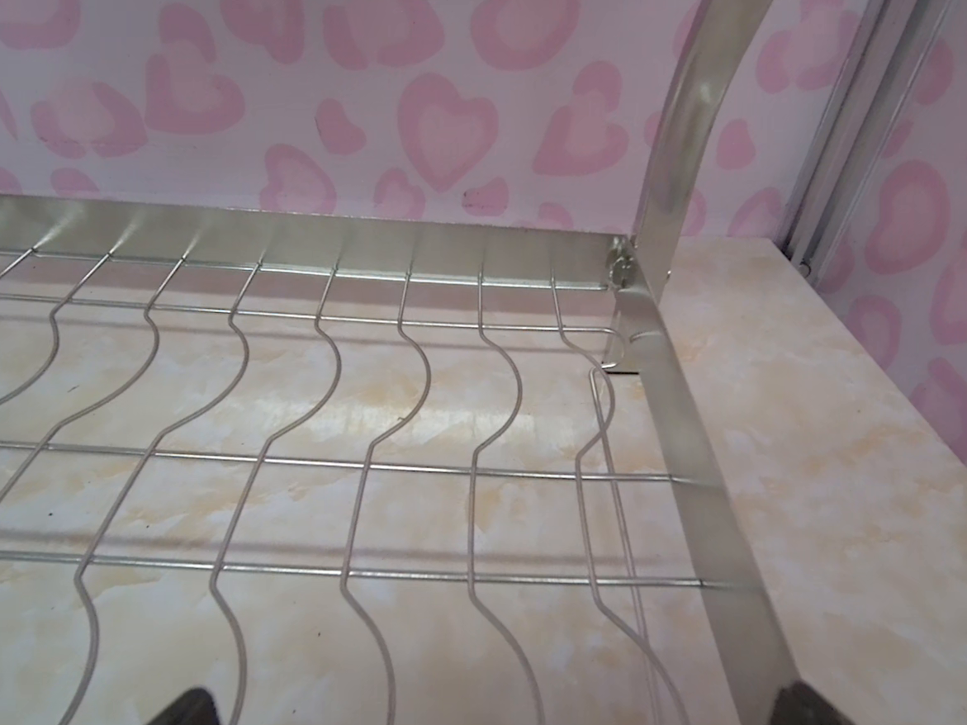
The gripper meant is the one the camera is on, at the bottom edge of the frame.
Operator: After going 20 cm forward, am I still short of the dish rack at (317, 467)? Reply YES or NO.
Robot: NO
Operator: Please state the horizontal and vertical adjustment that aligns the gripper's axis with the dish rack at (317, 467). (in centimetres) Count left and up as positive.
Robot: (7.9, -4.8)
